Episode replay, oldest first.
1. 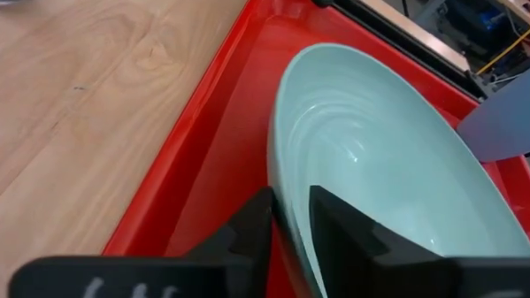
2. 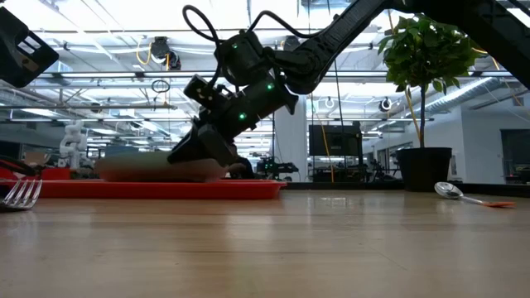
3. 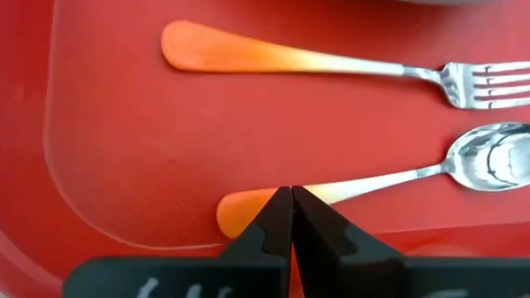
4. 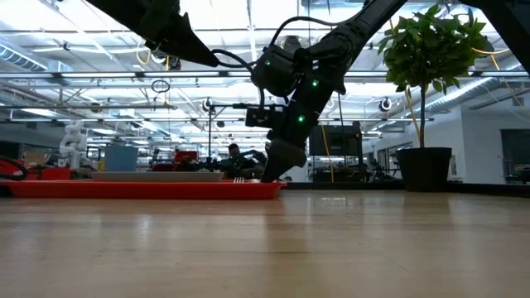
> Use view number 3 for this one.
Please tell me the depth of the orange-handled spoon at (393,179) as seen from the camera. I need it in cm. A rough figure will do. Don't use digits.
Thirteen centimetres.
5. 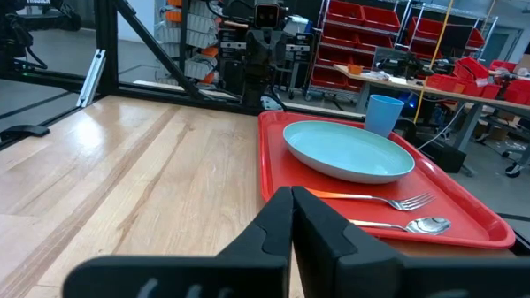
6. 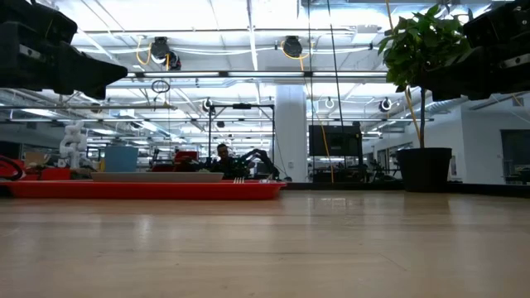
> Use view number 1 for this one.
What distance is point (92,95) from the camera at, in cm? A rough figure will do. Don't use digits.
Sixteen centimetres.
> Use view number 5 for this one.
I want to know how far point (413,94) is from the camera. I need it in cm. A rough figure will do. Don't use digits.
Three hundred thirteen centimetres.
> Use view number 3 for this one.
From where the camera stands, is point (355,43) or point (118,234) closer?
Point (118,234).
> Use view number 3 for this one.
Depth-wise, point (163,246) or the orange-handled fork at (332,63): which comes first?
Point (163,246).
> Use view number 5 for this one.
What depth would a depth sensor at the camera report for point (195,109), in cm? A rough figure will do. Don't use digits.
Seventy-one centimetres.
